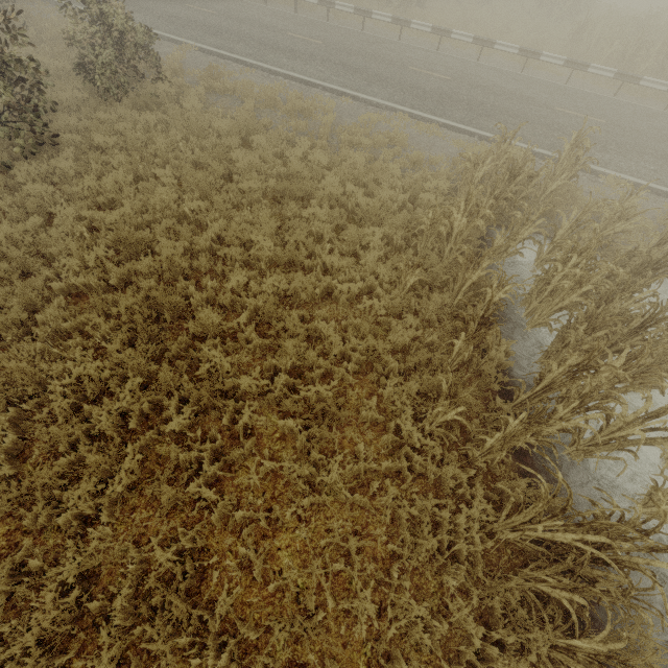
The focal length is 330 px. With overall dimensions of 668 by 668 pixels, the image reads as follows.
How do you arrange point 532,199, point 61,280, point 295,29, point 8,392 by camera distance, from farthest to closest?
point 295,29 → point 532,199 → point 61,280 → point 8,392

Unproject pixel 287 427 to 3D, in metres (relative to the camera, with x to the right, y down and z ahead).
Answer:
(-0.68, 1.36, 4.87)

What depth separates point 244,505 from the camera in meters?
4.36

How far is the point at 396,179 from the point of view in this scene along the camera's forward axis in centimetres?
871

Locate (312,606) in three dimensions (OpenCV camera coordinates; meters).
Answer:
(-0.22, 2.85, 3.49)

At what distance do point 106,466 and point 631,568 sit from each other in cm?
580

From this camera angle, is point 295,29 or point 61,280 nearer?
point 61,280

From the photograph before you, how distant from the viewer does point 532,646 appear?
3.42m

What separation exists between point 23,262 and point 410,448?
24.9ft

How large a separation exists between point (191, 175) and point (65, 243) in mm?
3116

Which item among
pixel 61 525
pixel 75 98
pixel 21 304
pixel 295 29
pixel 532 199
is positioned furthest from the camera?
pixel 295 29

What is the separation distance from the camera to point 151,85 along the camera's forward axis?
10422mm

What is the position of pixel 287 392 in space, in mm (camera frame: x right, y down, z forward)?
(-714, 906, 5133)

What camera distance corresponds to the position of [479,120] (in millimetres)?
11320

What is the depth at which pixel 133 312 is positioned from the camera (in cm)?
565

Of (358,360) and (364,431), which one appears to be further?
(358,360)

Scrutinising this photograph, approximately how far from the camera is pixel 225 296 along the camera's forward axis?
614 cm

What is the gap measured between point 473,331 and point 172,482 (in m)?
4.71

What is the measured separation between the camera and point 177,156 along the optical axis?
8.73 m

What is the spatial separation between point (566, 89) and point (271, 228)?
15078 mm

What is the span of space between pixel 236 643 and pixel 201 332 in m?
4.08

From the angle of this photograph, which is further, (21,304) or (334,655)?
(21,304)

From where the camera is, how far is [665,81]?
13281 millimetres
